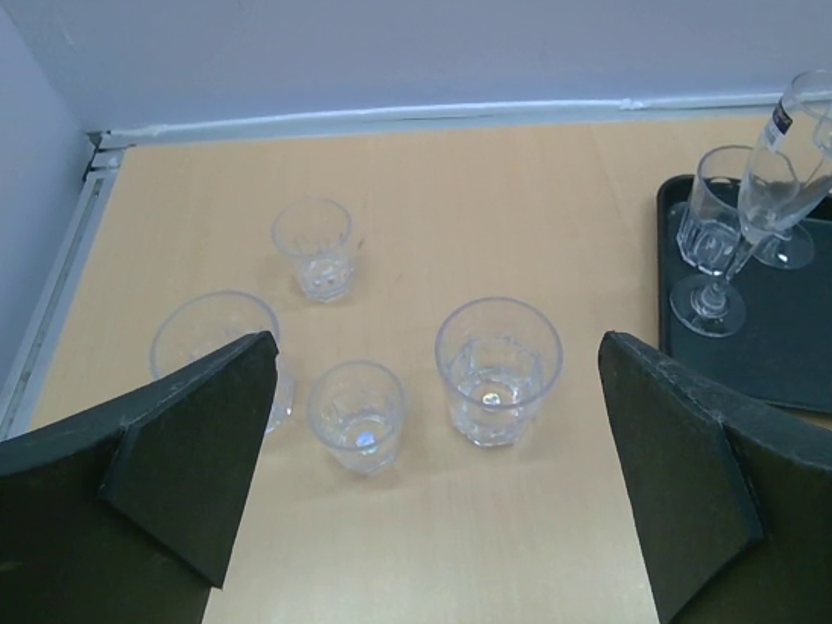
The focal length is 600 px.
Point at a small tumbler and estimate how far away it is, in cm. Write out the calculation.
Position in the image: (357, 400)
Edge pixels: (356, 362), (356, 471)
Apparent span = 471 − 362 = 109 px
True span ≈ 7.9 cm
Depth = focal length × true span ÷ apparent span = 600 × 7.9 ÷ 109 = 43.5 cm
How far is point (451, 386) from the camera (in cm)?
38.8
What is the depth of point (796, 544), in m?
0.065
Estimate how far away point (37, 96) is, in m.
0.587
